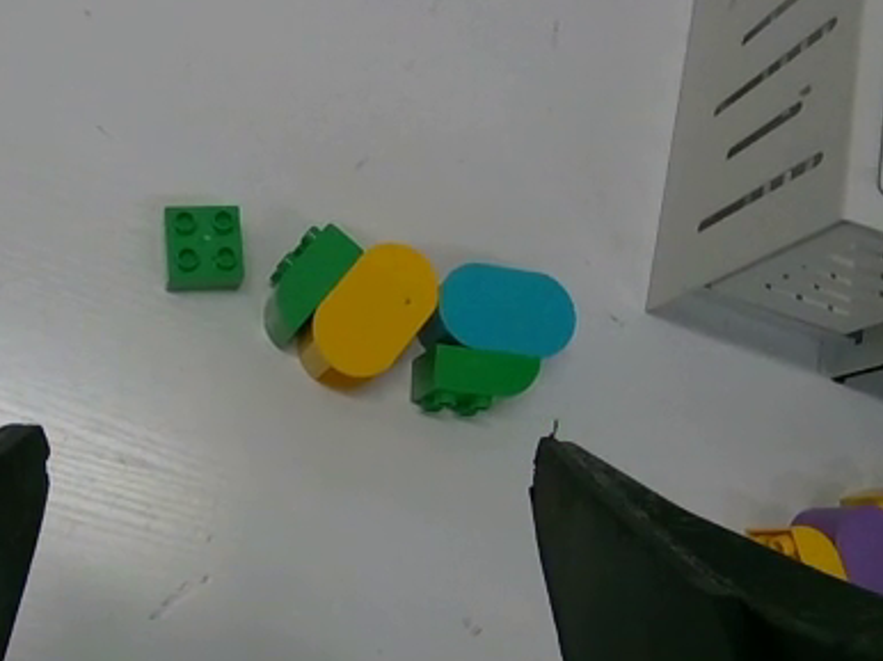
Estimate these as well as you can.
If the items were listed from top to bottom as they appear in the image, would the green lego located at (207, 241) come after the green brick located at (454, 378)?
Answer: No.
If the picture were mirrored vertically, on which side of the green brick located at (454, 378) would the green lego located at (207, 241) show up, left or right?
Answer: Left.
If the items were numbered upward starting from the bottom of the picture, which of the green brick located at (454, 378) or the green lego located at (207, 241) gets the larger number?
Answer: The green lego.
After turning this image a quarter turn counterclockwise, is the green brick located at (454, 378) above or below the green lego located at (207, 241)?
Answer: Above.
